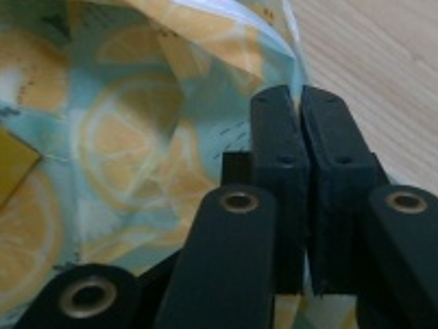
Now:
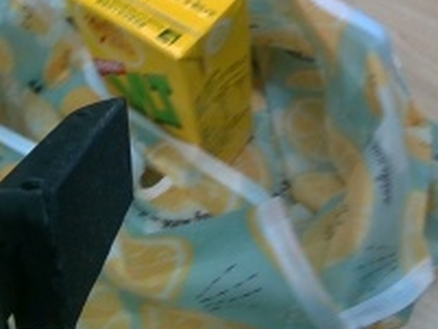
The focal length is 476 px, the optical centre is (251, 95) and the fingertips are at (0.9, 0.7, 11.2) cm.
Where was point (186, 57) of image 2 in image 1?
out of view
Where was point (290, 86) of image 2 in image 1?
[104, 61]
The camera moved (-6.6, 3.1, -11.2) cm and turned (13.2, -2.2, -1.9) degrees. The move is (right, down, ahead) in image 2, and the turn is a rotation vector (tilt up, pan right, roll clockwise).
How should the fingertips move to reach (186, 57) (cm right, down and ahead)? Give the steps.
Match in image 1: out of view, so can't triangulate
Depth ≈ 16.8 cm
Right of the camera = (x - centre x) * depth / focal length = (186 - 251) * 16.8 / 476 = -2.3 cm
Down from the camera = (y - centre y) * depth / focal length = (57 - 95) * 16.8 / 476 = -1.3 cm
From the fingertips = (right, down, depth) - fingertips = (-2.3, -1.3, 16.8) - (0.9, 0.7, 11.2) = (-3.2, -2.0, 5.6) cm
Between the fingers? no
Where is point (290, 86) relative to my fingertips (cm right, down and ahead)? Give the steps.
Match in image 1: (104, 61)
Lens distortion: small
Without the rotation = (104, 61) rotated by (-13.2, 2.2, 1.9) degrees = (122, 167)
Disparity in x = 122 - 290 = -168 px
Pixels from centre = 122 - 251 = -129 px
Depth = (focal length * move right - pixels from centre * move ahead) / disparity = (476 * (-6.6) - (-129) * (-11.2)) / (-168) = (-3141.6 - 1444.8) / (-168) = -4586.4 / (-168) = 27.3 cm
Right of the camera = (x - centre x) * depth / focal length = (290 - 251) * 27.3 / 476 = 2.2 cm
Down from the camera = (y - centre y) * depth / focal length = (86 - 95) * 27.3 / 476 = -0.5 cm
From the fingertips = (right, down, depth) - fingertips = (2.2, -0.5, 27.3) - (0.9, 0.7, 11.2) = (1.3, -1.2, 16.1) cm
Between the fingers? no
